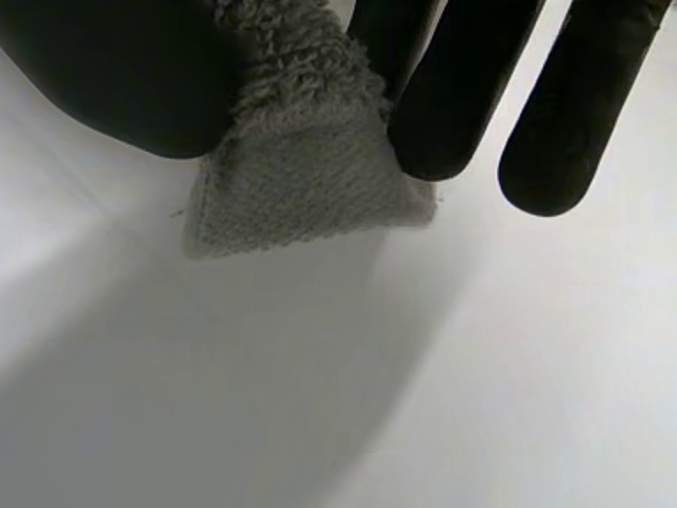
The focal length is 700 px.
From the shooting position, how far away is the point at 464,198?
27.1 cm

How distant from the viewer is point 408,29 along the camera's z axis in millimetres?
140

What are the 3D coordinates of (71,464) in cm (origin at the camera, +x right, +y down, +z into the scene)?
(-5.7, 4.5, 15.3)

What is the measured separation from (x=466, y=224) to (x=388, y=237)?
0.040 metres

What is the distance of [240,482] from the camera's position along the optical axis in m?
0.168

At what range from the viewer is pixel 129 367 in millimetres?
170

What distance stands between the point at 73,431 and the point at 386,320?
97mm

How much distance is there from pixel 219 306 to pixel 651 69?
0.376 metres

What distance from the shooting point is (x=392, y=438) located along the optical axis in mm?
195

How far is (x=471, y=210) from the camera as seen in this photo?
0.268 m

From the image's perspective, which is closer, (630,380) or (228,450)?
(228,450)

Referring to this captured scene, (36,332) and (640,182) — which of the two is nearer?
(36,332)

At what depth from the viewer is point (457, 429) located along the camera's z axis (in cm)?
20.8

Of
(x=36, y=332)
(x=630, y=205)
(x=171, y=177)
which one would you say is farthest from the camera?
(x=630, y=205)

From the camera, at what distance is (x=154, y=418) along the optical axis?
16.6 cm

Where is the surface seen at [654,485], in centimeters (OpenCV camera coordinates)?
(10.4, 7.6, 23.6)

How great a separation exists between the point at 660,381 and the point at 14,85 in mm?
246

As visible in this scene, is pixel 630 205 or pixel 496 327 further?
pixel 630 205

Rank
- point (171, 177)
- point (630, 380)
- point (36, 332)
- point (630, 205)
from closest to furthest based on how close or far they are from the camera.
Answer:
point (36, 332) → point (171, 177) → point (630, 380) → point (630, 205)

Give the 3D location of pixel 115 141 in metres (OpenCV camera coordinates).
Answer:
(-0.067, -0.034, 0.205)

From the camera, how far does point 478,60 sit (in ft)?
0.414

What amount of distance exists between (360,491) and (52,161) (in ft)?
0.398
